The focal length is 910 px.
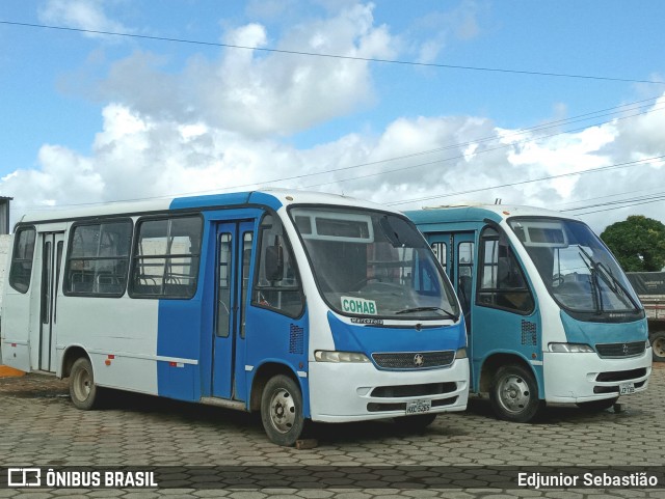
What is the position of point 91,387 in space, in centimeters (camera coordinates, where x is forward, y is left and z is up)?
(1232, 324, -186)

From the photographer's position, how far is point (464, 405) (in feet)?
31.9

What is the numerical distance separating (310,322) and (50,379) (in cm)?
925

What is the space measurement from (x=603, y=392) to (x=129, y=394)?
681cm

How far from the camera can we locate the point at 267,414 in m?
9.42

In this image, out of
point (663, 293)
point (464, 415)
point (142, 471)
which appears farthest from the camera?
point (663, 293)

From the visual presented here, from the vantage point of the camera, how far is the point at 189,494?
7.04m

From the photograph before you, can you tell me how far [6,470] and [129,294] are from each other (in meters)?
3.89

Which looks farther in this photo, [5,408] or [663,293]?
[663,293]

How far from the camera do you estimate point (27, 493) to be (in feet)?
23.2

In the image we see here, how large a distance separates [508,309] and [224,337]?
3.53 m

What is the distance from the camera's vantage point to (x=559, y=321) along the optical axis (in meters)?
10.6

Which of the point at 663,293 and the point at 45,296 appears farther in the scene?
the point at 663,293

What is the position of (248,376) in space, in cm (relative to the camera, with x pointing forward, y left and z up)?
(962, 88, -133)

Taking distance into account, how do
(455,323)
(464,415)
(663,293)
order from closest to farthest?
(455,323), (464,415), (663,293)

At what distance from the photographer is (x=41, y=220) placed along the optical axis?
45.2 feet

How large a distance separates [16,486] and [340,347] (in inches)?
123

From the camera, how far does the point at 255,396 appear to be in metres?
9.63

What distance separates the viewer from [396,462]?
8.45m

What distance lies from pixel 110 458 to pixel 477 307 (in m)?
5.11

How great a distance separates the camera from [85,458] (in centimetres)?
859

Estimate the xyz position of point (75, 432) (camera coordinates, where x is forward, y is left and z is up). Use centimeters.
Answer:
(1040, 292, -208)

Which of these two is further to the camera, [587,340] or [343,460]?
[587,340]
